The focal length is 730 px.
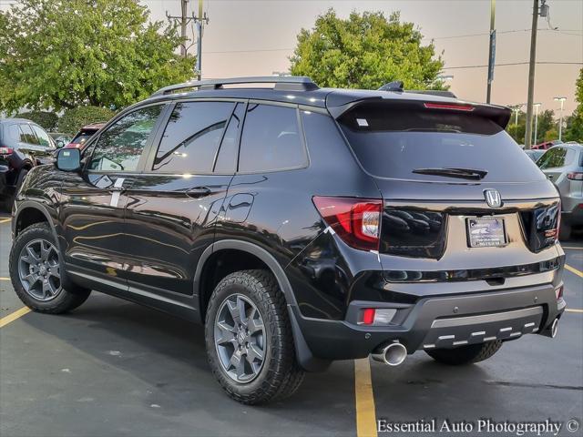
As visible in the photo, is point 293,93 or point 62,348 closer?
point 293,93

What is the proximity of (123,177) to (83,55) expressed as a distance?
102 ft

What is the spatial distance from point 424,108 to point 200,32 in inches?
1516

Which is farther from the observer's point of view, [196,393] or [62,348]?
[62,348]

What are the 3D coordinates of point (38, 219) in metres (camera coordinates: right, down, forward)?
(-2.30, 0.01, 6.65)

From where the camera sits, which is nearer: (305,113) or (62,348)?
(305,113)

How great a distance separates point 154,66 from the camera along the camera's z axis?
3756 cm

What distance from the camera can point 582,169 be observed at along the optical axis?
40.9 ft

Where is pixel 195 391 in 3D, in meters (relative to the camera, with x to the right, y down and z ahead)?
(-0.61, 1.10, 4.62)

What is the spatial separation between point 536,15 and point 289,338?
109 ft

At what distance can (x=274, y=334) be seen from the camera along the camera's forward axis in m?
4.11

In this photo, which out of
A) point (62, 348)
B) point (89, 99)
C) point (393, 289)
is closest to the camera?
point (393, 289)

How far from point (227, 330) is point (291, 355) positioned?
0.54m

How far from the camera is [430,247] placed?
12.8 ft

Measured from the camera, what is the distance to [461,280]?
393cm

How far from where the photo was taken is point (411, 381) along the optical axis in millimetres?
5016

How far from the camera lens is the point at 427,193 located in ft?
12.8

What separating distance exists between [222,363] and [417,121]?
6.21 ft

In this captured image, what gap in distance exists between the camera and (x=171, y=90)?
5500 millimetres

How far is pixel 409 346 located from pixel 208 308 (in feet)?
4.57

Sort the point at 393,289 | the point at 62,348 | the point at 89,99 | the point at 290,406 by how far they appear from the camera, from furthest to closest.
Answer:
the point at 89,99, the point at 62,348, the point at 290,406, the point at 393,289

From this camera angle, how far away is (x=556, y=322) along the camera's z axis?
14.7ft

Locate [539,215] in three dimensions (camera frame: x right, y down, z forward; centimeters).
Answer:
(148, -2, 437)
